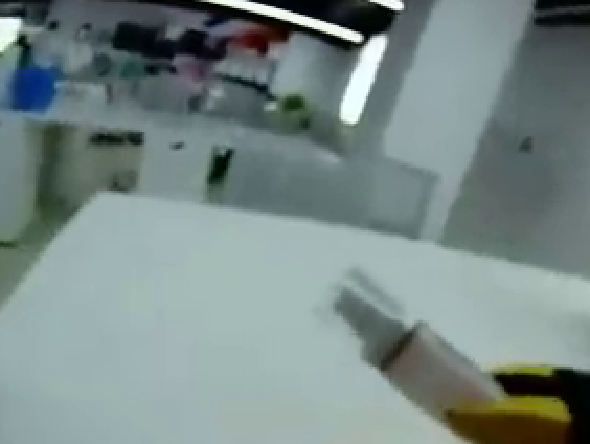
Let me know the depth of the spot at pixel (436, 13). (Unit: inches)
About 98.5 inches

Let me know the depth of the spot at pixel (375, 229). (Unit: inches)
About 83.5 inches

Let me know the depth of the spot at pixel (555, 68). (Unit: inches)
About 114.0 inches

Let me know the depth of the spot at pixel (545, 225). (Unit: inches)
About 108.1 inches

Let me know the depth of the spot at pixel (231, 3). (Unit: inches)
About 195.7 inches

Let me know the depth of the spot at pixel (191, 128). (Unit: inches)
About 96.9 inches

